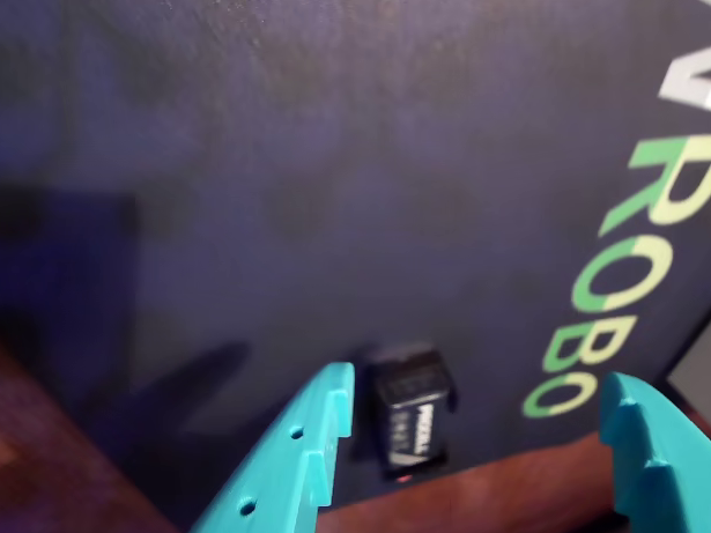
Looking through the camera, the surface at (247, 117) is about 10.6 cm away.
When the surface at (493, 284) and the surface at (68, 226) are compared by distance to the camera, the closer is the surface at (68, 226).
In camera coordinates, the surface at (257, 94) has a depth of 10.4 cm.
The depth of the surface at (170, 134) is 10.1 cm.
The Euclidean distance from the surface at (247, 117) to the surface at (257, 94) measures 0.6 cm.
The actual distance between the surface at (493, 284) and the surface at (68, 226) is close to 15.2 cm.
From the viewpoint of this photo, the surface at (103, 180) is 10.1 cm away.
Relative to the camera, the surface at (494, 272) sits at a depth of 16.9 cm.
